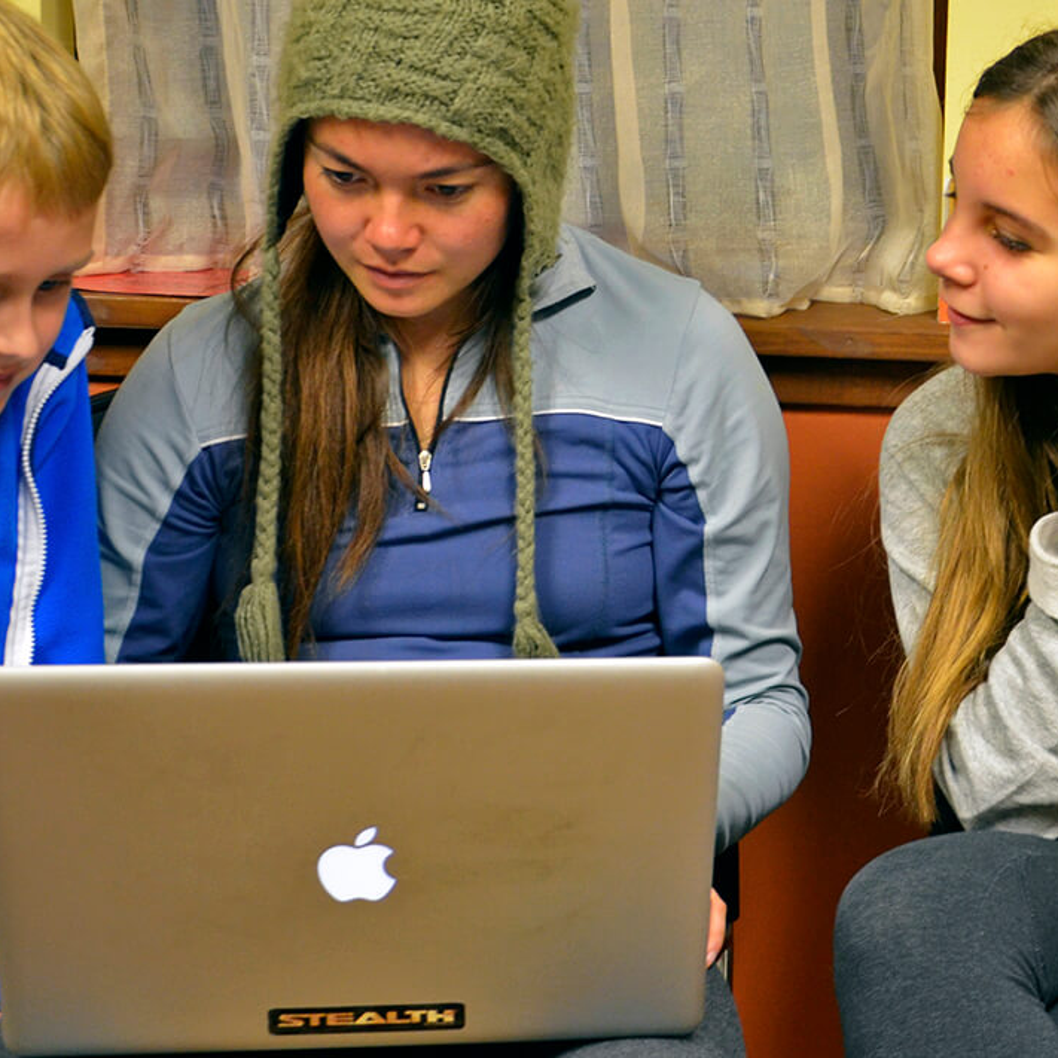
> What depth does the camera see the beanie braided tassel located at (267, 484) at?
Approximately 1.61 m.
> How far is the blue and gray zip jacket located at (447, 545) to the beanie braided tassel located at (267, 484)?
Looks like 0.13 m.
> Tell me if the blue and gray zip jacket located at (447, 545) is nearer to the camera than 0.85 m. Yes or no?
no
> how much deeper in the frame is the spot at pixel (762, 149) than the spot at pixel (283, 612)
0.37 m farther.
